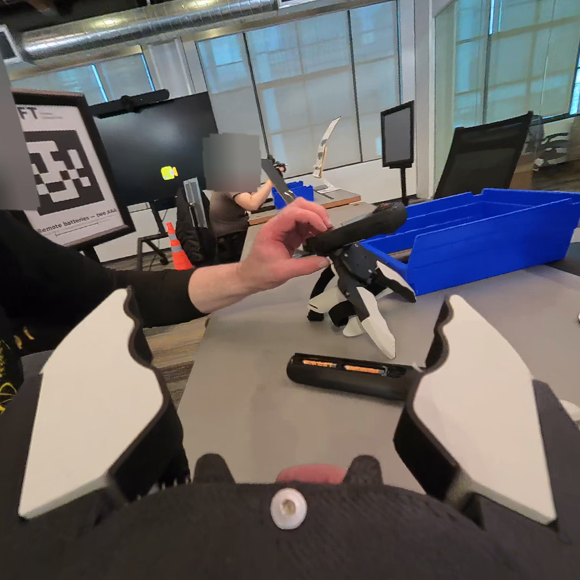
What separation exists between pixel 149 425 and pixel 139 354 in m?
0.031

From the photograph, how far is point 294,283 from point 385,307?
0.228 meters

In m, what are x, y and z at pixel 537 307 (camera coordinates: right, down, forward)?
(0.320, 0.024, 0.386)

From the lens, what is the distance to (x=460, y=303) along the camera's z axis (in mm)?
110

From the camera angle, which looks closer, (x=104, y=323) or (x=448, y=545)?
(x=448, y=545)

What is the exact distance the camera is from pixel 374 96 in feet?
16.019

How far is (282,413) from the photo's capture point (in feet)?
0.989

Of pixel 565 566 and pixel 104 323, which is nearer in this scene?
pixel 565 566

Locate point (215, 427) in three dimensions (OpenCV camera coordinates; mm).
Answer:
(-77, 142, 302)

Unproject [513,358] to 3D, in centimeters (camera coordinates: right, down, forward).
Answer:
(6.5, 2.0, 8.5)

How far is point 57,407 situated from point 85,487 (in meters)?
0.024

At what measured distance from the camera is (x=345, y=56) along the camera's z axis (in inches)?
183.25

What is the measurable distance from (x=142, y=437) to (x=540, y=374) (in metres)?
0.356

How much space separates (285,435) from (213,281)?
0.835ft

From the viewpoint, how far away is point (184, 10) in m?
3.650

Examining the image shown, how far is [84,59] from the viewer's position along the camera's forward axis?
13.983 feet

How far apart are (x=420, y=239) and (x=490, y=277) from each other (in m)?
0.160

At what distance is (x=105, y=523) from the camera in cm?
4.6

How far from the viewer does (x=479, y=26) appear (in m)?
4.425

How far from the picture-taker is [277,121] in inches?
191.20
